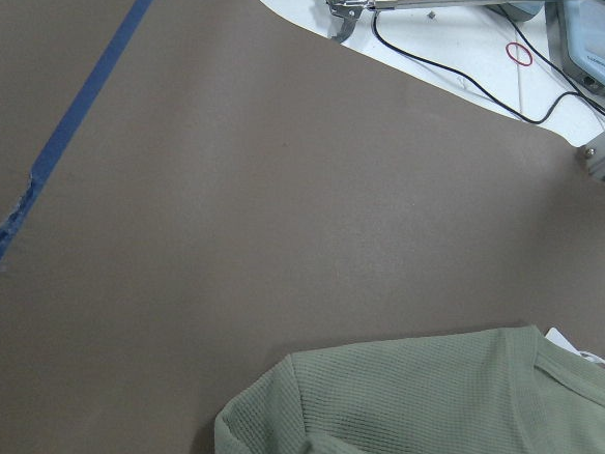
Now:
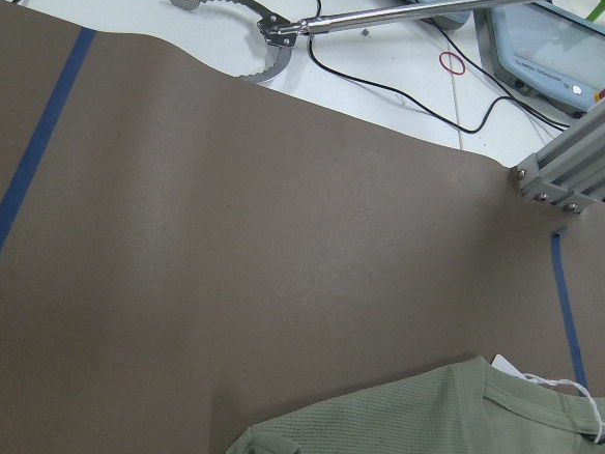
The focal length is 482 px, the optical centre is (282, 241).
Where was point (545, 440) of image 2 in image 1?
[598, 420]
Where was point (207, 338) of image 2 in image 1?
[253, 265]
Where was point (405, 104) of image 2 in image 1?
[467, 87]
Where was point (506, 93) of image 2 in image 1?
[573, 89]
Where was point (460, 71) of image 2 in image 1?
[527, 62]
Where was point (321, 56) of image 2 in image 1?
[385, 33]
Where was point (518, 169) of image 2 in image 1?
[587, 148]
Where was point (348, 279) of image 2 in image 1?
[400, 230]
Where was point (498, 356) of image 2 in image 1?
[553, 329]
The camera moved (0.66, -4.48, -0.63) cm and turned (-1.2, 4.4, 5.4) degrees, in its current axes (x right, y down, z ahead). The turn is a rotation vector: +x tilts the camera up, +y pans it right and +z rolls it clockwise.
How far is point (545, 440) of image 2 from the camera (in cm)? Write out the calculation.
Same point in image 1: (598, 420)
Lens distortion: small
Corrected for the turn = (598, 420) rotated by (1.2, -4.4, -5.4) degrees = (560, 374)
Shift in y = 374 - 440 = -66 px
Pixels from centre = 374 - 241 = 133 px
Depth = (focal length * move down - pixels from centre * move ahead) / shift = (482 * (-4.48) - 133 * (-0.63)) / (-66) = (-2159.36 - (-83.79)) / (-66) = -2075.57 / (-66) = 31.4 cm
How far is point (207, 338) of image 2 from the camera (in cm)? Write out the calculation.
Same point in image 1: (253, 265)
Lens distortion: small
Corrected for the turn = (253, 265) rotated by (1.2, -4.4, -5.4) degrees = (218, 259)
Shift in y = 259 - 338 = -79 px
Pixels from centre = 259 - 241 = 18 px
Depth = (focal length * move down - pixels from centre * move ahead) / shift = (482 * (-4.48) - 18 * (-0.63)) / (-79) = (-2159.36 - (-11.34)) / (-79) = -2148.02 / (-79) = 27.2 cm
